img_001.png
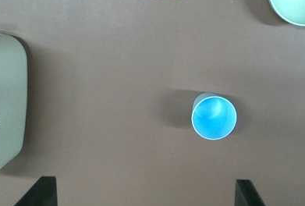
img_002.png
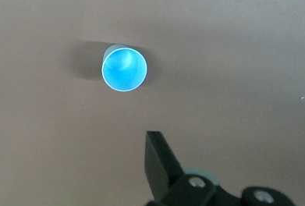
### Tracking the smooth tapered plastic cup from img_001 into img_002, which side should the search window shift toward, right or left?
left

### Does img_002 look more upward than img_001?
no

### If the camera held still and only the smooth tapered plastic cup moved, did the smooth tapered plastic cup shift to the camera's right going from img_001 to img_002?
no

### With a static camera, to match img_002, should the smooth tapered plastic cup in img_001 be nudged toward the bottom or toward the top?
toward the top

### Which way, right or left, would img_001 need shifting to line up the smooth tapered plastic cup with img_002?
left

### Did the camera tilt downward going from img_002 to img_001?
no

